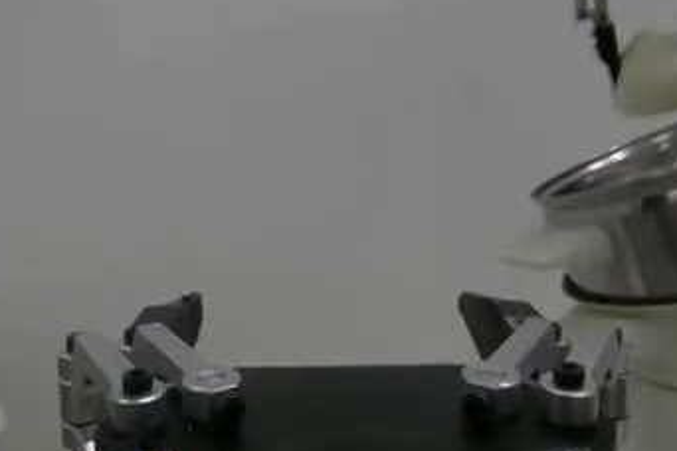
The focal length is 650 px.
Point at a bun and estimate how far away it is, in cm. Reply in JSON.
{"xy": [654, 74], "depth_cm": 43.7}
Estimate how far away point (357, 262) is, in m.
0.723
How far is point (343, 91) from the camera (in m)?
0.714
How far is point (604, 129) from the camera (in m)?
0.704
